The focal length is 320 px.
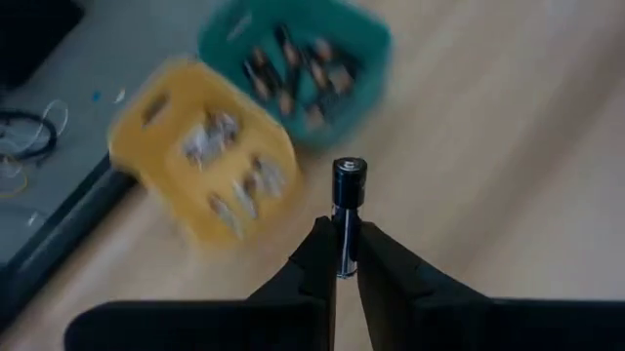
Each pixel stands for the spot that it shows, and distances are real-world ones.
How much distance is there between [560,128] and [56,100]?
2.147m

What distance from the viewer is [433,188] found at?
0.234m

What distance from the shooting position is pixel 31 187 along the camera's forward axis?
153.7 cm

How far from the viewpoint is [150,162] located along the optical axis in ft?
0.923

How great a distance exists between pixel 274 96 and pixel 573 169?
23.3cm

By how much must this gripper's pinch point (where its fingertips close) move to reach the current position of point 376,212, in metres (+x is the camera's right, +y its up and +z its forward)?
(0.037, -0.006, 0.131)

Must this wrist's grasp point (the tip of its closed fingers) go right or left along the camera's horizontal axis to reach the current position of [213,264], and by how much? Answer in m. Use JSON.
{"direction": "left", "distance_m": 0.095}

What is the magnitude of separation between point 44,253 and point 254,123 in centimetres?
23.7

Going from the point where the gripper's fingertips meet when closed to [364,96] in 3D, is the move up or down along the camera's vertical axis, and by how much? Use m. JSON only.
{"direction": "up", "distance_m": 0.083}

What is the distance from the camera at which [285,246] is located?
25.2 centimetres

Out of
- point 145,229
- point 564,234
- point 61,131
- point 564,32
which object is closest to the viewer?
point 564,234

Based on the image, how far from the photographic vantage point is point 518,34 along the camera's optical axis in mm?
248

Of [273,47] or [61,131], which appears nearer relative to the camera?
[273,47]

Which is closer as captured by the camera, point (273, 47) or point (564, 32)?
point (564, 32)

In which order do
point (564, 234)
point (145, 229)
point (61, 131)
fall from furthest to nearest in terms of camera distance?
point (61, 131) → point (145, 229) → point (564, 234)

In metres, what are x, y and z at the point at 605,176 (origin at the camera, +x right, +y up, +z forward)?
(0.192, 0.001, 0.206)

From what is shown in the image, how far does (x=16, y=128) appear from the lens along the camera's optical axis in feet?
5.450

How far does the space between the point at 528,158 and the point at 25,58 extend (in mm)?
2389

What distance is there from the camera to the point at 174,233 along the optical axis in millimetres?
282

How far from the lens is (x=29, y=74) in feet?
5.765

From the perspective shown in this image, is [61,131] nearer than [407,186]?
No

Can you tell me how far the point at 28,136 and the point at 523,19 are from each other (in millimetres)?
2157

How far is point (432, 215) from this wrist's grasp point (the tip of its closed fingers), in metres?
0.141

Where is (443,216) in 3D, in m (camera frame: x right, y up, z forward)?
(0.093, -0.028, 0.226)

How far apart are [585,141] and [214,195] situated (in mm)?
284

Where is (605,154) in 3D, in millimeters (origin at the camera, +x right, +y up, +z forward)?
(195, 16, 210)

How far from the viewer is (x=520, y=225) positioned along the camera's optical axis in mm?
212
